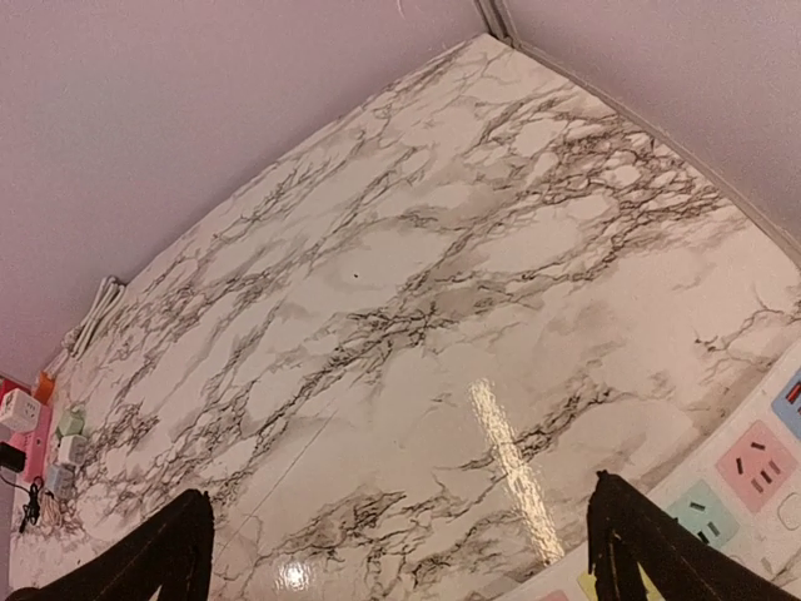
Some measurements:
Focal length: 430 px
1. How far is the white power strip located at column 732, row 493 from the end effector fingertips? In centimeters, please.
16.9
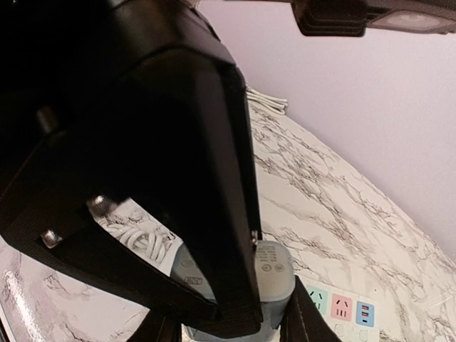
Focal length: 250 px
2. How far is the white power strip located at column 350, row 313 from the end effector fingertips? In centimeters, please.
26.1
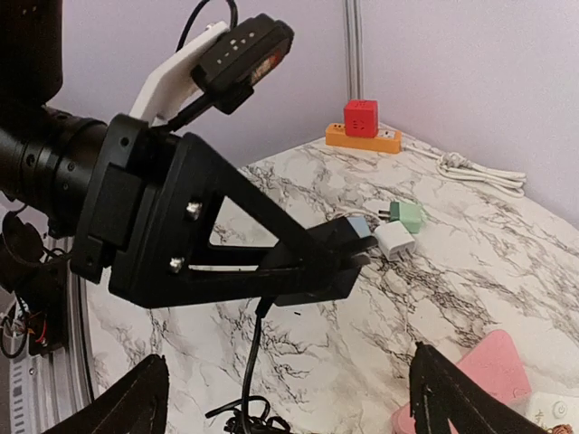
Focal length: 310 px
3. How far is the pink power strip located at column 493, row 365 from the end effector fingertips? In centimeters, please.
23.6
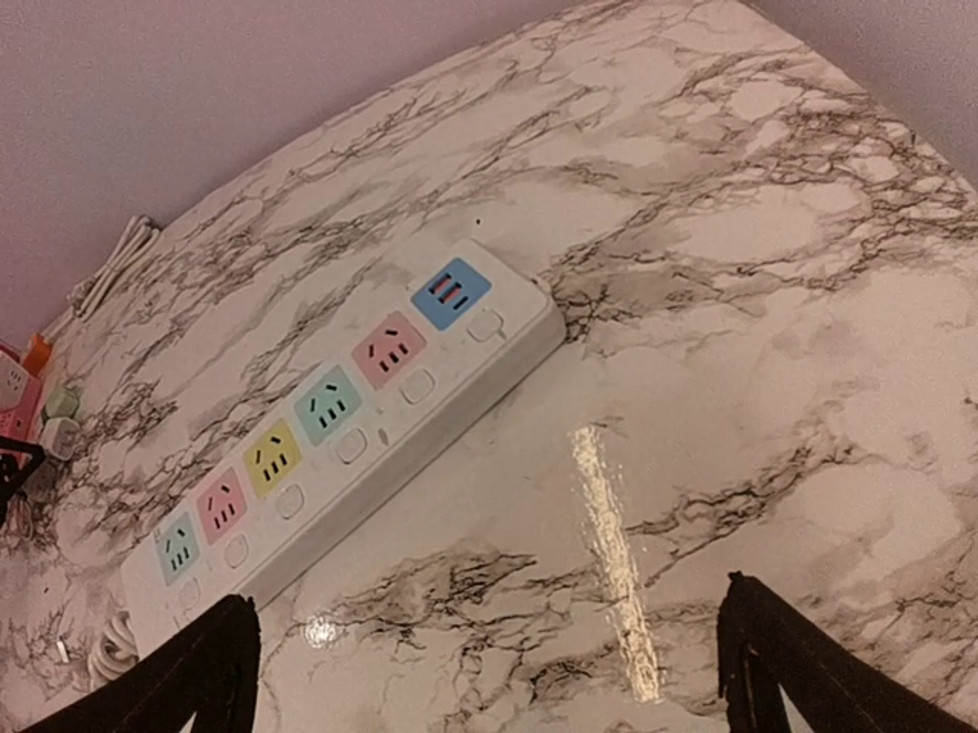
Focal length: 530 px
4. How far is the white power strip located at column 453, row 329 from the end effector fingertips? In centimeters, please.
17.1
